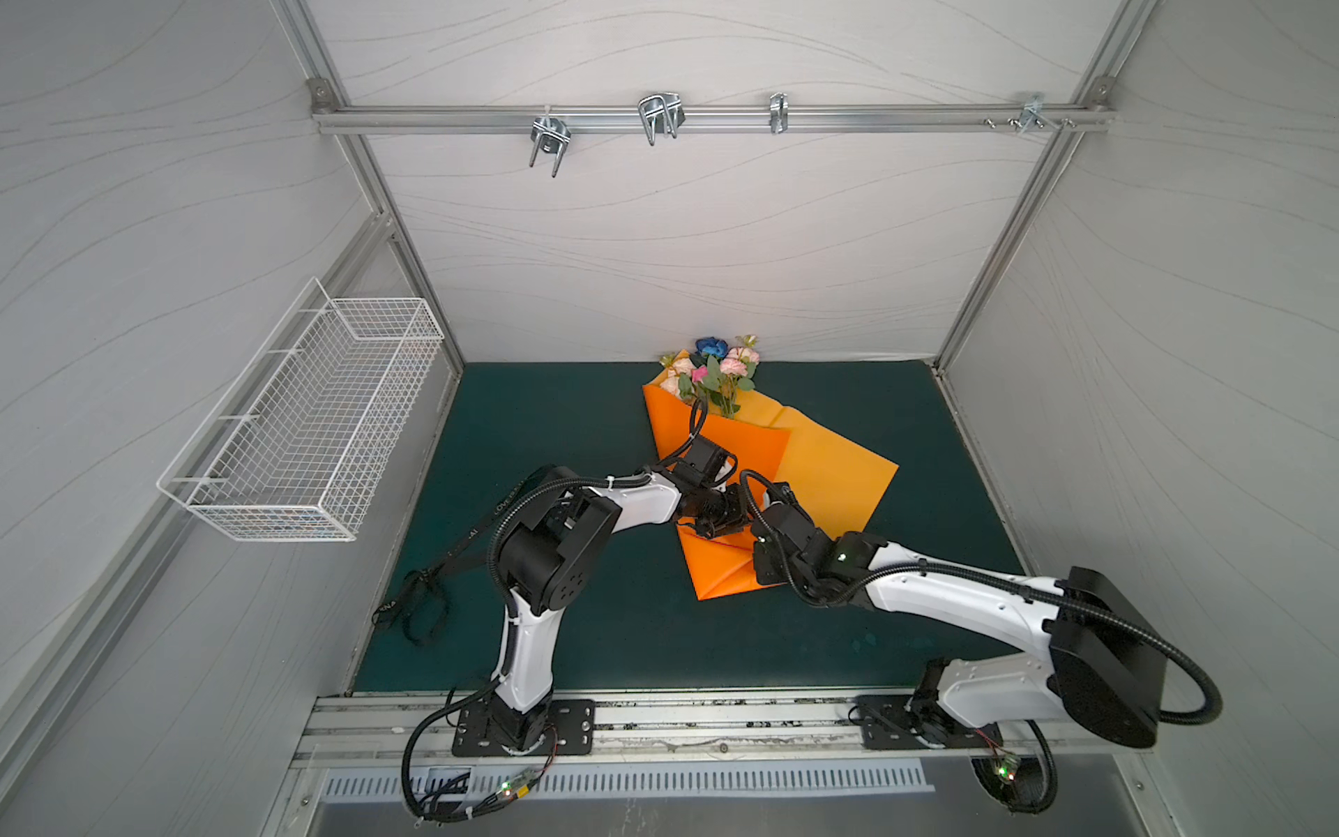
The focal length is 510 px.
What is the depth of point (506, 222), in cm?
98.0
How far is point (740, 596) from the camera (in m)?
0.880
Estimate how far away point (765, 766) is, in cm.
72.6
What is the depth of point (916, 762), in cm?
73.2
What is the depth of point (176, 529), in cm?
53.6
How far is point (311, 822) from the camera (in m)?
0.684
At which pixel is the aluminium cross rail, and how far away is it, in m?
(344, 118), 0.802 m
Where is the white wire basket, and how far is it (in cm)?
(300, 446), 69.6 cm
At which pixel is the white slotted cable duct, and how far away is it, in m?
(588, 779), 0.713 m
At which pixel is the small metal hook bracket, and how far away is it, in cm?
(778, 120), 79.8 cm
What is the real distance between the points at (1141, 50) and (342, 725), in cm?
155.7
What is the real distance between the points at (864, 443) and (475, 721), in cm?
86.9
